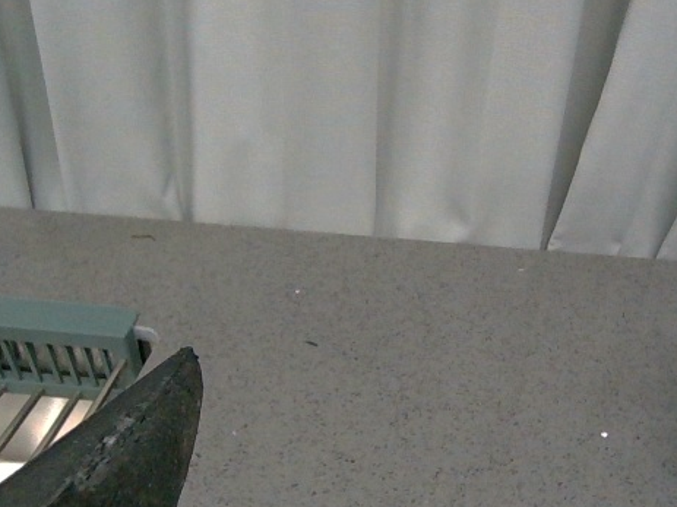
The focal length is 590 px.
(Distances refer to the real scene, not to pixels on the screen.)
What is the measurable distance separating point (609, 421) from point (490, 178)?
271 millimetres

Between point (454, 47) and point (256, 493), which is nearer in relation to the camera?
point (256, 493)

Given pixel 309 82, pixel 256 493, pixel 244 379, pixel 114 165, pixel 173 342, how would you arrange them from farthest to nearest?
pixel 114 165 → pixel 309 82 → pixel 173 342 → pixel 244 379 → pixel 256 493

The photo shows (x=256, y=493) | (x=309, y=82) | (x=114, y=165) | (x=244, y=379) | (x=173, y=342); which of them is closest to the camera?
(x=256, y=493)

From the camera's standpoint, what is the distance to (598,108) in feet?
1.765

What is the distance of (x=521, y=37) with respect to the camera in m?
0.518

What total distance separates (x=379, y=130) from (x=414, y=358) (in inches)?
9.49

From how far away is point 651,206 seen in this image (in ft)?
2.001

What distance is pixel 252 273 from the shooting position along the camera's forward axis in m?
0.600

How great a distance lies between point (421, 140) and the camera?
59.7cm

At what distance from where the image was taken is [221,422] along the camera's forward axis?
43.8cm

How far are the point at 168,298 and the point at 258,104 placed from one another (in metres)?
0.211

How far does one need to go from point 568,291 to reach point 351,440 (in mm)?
289

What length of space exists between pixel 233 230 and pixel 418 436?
34.3cm

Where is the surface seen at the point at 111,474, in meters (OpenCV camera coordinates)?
(-0.028, 0.027, 0.074)

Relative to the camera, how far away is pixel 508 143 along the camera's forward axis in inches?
22.67

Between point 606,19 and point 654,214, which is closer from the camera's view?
point 606,19

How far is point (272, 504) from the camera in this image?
38.0 cm

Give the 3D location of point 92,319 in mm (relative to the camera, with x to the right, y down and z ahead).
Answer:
(-206, 56, 507)

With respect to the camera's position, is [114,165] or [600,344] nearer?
[600,344]

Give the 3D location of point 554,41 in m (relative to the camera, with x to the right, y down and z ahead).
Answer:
(0.196, -0.192, 0.515)

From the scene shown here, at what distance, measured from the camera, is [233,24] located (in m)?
0.558

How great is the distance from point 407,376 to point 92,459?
42.0cm
